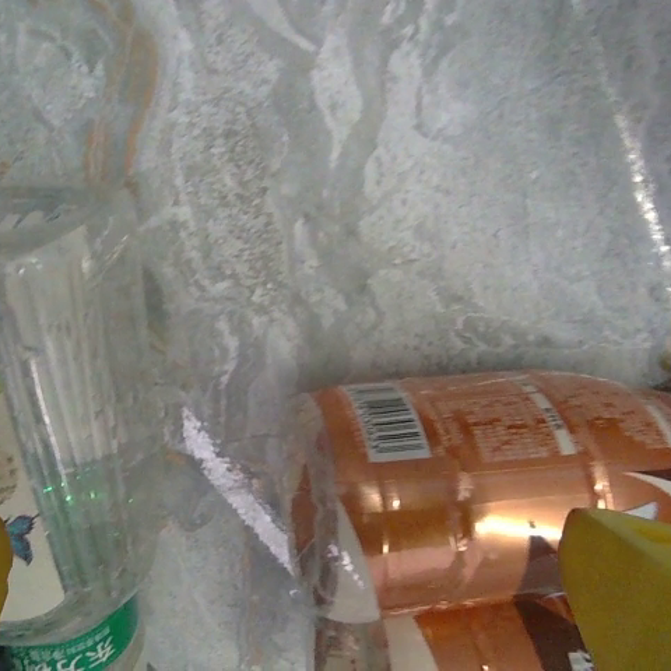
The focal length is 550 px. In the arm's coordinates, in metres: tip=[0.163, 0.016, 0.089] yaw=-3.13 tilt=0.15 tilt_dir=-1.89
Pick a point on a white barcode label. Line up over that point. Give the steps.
White barcode label: pixel (389, 420)
Where the gripper would land: (269, 370)
Offset right in the image ≈ 0.027 m
Offset up in the image ≈ 0.005 m (measured parallel to the ground, though from here the point appears below the landing spot)
Image right, in the arm's axes = (cos(yaw), sin(yaw)) = (cos(-3.13), sin(-3.13)) = (-1.000, -0.012)
Image up, in the arm's axes = (-sin(yaw), cos(yaw)) = (0.012, -1.000)
Move = offset right × image right + offset up × image up = 0.027 × (-1.000, -0.012) + 0.005 × (0.012, -1.000) = (-0.027, -0.005) m
New position = tip + move = (0.163, 0.016) + (-0.027, -0.005) = (0.136, 0.011) m
Distance to move = √((-0.027)² + (-0.005)²) = 0.027 m
Lined up to begin with (within 0.02 m)? 0.027 ≥ 0.02, so no
